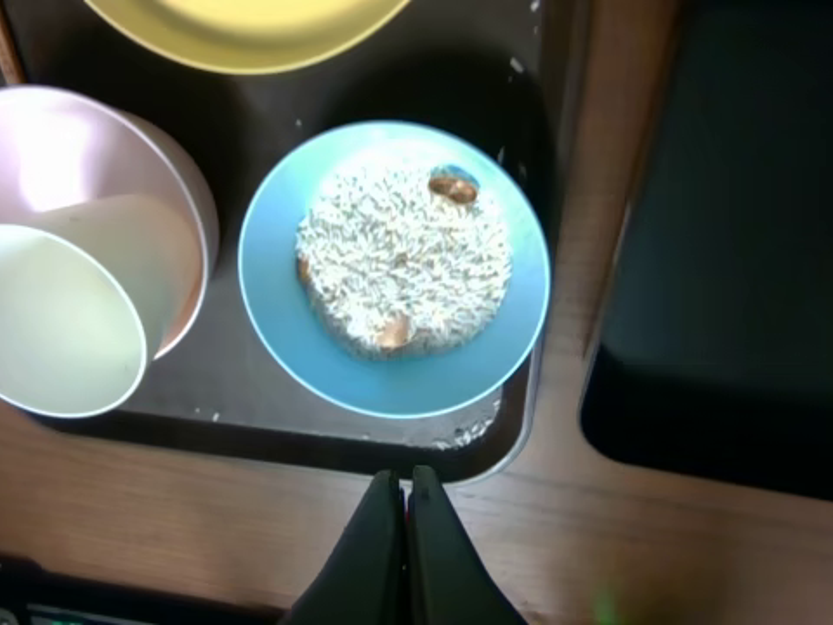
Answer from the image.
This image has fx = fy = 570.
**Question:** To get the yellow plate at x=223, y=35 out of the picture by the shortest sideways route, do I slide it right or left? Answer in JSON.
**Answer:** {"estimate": "left"}

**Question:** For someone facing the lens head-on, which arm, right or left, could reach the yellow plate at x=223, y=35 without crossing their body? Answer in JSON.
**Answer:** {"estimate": "right"}

